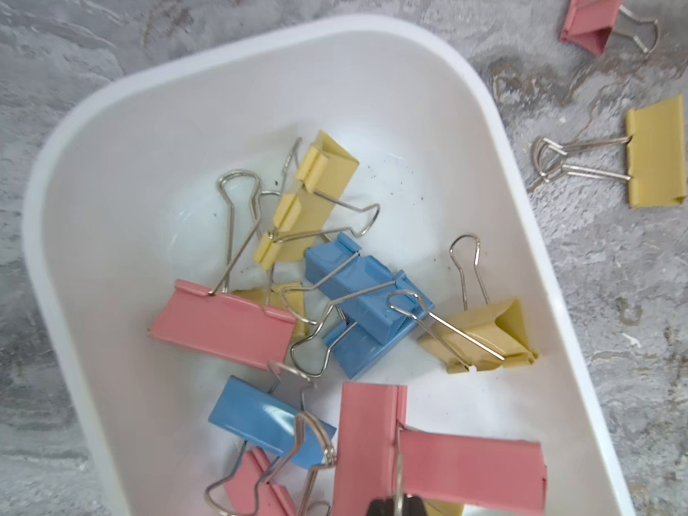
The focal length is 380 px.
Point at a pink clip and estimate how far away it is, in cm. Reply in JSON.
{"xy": [239, 330], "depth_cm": 15.3}
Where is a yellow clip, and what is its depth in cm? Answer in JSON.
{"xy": [656, 123], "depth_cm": 19.8}
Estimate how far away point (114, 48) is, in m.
0.180
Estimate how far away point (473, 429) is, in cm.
19.2
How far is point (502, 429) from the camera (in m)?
0.193
